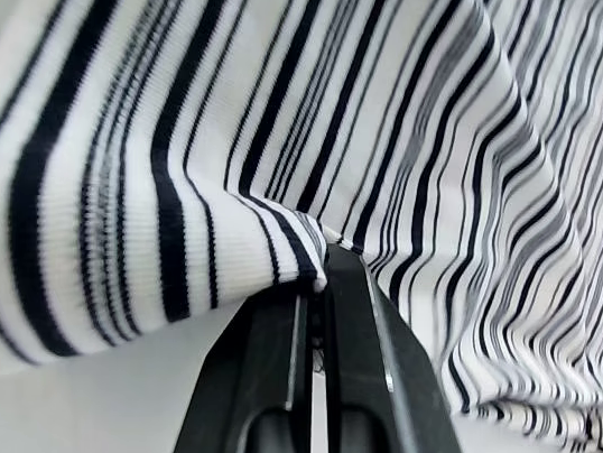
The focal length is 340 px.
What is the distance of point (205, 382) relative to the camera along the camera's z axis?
5.8cm

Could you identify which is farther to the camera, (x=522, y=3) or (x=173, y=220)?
(x=522, y=3)

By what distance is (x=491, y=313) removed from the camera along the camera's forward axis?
135 mm

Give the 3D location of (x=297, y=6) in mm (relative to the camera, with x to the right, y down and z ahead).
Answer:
(-1, -55, 86)

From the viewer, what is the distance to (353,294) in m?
0.06

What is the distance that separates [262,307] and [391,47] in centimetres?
8.3

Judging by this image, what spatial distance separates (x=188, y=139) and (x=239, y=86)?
0.061 ft

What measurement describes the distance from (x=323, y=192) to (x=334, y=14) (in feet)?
0.15

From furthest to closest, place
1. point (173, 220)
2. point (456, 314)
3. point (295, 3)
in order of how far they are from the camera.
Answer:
point (456, 314)
point (295, 3)
point (173, 220)

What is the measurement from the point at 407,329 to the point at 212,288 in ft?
0.12

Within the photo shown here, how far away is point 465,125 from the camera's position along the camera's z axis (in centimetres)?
11.6

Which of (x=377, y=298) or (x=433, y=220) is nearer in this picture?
(x=377, y=298)

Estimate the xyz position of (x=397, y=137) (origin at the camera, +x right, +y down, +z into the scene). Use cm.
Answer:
(3.0, -2.8, 10.7)

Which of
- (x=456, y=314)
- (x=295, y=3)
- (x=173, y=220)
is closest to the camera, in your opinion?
(x=173, y=220)

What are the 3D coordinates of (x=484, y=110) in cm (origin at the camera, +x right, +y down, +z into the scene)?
(6.4, -4.1, 11.6)

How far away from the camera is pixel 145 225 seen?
0.06 meters

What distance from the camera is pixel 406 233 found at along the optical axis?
11.1cm

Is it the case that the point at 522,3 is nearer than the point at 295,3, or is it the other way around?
the point at 295,3

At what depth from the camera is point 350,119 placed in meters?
0.10

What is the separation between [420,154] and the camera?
111 millimetres

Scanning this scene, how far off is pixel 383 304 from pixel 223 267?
0.03 meters

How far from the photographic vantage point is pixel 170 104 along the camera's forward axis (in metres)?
0.08
